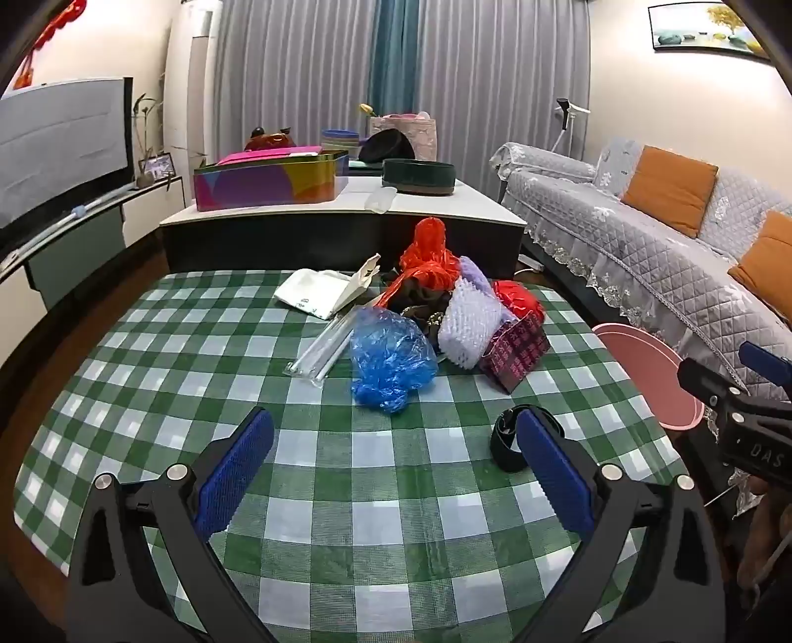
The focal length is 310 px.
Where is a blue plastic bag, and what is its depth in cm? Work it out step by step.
Location: (394, 360)
Opposite edges: (351, 361), (435, 359)
Size in pixels = √((435 − 351)² + (361 − 359)²) = 84 px
Physical size ≈ 7.3 cm
Depth = focal length × physical size / size in pixels = 310 × 7.3 / 84 = 26.9 cm
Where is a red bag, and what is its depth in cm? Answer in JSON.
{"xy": [513, 296], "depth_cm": 35.1}
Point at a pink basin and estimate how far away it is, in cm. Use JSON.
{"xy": [647, 360], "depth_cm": 43.3}
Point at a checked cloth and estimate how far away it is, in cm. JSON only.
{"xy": [375, 526], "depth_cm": 16.6}
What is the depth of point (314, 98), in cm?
168.1
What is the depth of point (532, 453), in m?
0.089
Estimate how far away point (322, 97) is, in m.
1.680
